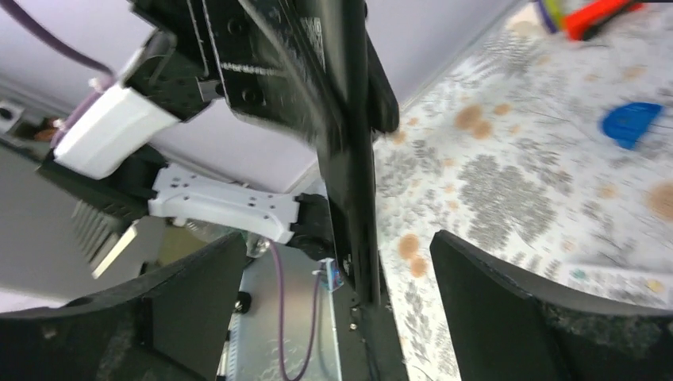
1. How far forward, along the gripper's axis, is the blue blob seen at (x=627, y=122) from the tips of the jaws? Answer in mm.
197 mm
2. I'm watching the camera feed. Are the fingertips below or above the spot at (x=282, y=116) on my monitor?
below
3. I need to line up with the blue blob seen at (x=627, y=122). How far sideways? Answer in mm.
right by 294 mm
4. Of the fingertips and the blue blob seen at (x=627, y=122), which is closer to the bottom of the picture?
the fingertips
